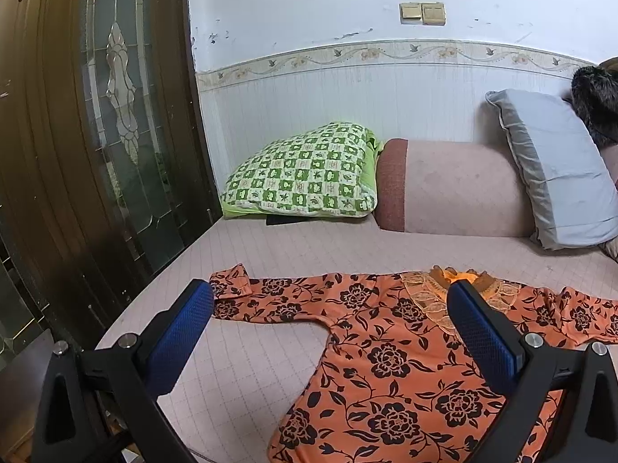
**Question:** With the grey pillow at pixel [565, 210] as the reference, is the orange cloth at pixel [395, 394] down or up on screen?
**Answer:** Down

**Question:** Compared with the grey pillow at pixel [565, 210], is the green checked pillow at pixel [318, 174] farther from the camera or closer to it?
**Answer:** Farther

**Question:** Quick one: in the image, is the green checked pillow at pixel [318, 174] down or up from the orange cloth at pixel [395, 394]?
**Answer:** Up

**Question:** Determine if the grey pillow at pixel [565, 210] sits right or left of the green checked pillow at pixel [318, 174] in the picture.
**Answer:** Right

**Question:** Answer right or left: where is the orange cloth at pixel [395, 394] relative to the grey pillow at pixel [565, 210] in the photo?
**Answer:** Left

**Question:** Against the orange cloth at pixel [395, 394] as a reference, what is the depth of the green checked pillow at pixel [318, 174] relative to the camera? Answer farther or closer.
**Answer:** Farther

